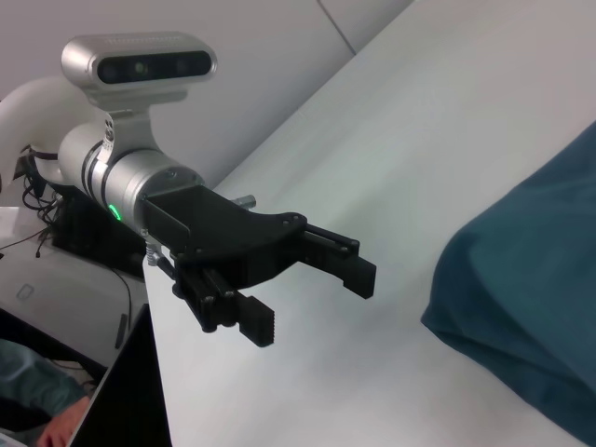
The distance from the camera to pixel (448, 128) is 20.3 in.
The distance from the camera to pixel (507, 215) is 15.4 in.
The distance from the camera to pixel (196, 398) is 19.4 in.
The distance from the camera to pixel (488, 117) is 19.1 in.
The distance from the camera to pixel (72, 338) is 65.4 in.
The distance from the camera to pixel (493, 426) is 11.7 in.
